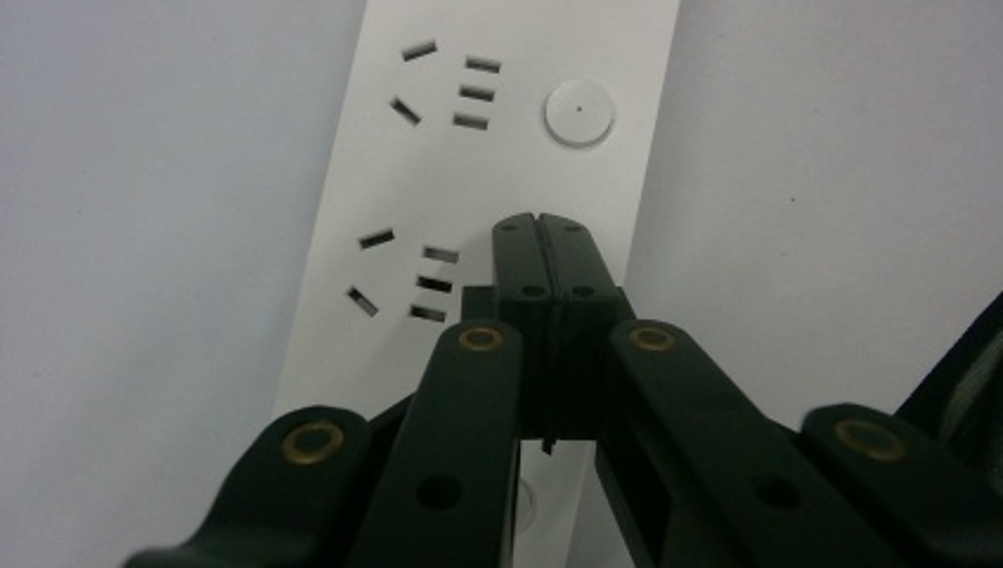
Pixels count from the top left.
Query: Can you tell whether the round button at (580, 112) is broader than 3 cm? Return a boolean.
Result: false
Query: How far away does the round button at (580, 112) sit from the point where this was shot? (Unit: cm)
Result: 11.2
